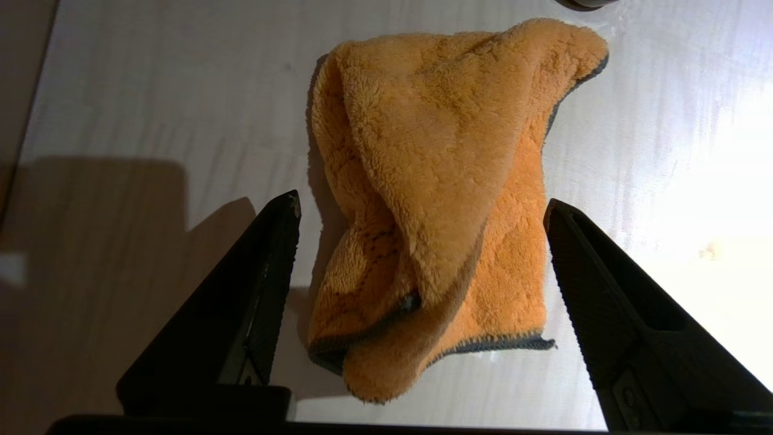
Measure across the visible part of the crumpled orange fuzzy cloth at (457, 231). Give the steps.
Physical span ~ 14.5 cm
Edge pixels: (456, 353), (459, 32)
Span in pixels = sqrt((459 - 456)**2 + (353 - 32)**2) = 321 px
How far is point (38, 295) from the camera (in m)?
0.150
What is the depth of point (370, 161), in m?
0.137
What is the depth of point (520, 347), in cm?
19.9
